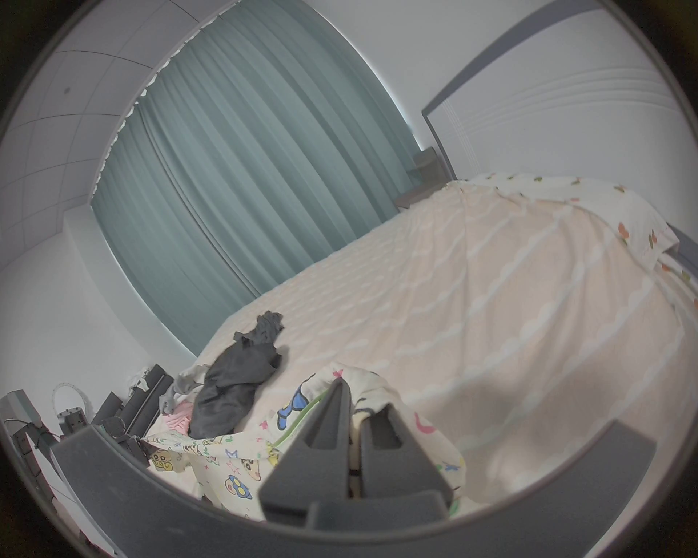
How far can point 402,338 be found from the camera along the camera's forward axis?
0.31m

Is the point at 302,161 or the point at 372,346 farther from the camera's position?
the point at 302,161

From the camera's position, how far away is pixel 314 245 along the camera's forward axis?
4.633ft

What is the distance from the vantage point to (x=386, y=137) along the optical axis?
1.11 meters

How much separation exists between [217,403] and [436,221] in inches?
27.05

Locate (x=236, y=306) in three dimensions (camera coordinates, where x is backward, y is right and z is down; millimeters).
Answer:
(-1664, -1092, 266)

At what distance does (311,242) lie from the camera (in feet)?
4.61

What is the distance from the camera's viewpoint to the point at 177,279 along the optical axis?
1.52m

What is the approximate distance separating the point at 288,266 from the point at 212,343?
0.82m

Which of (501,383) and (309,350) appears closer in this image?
(501,383)

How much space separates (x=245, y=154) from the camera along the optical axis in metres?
1.09

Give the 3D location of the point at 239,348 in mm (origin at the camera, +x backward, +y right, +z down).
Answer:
(-535, -352, 225)

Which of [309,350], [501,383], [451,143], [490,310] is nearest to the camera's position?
[501,383]

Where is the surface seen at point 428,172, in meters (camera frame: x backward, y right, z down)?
(-1.029, 0.500, -0.670)

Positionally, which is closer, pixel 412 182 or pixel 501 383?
pixel 501 383

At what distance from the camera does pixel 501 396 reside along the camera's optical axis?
0.437 ft

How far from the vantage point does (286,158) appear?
3.692ft

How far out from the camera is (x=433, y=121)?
72.6 cm

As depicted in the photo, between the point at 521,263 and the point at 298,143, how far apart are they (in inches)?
54.69

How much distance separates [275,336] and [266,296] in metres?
0.65

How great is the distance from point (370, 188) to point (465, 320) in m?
1.25

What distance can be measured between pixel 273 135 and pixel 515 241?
1464 mm

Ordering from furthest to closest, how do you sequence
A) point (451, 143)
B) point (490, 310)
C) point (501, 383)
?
point (451, 143) → point (490, 310) → point (501, 383)
